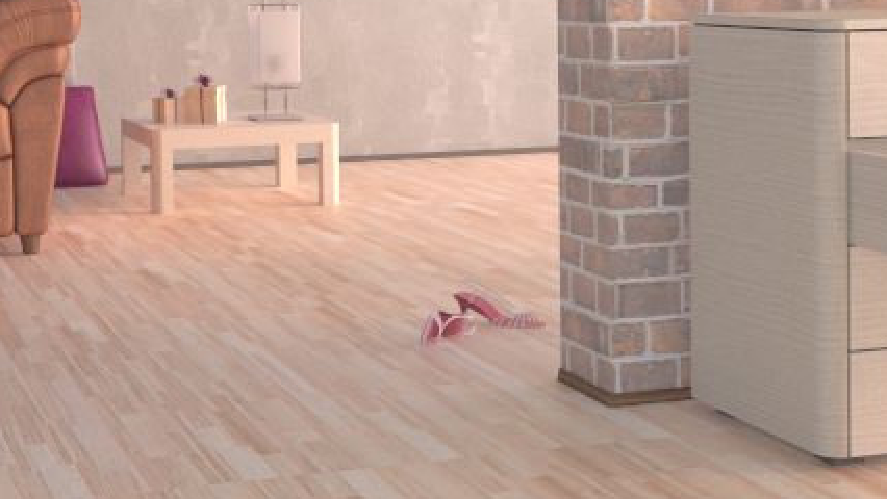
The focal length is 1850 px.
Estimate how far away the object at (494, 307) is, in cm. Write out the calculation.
Edge pixels: (459, 280), (544, 325)
Physical span: about 18.6 cm
Apparent span = sqrt((544 - 459)^2 + (325 - 280)^2) = 96 px
Distance = focal length * physical span / apparent span = 1850 * 18.6 / 96 = 358.4 cm
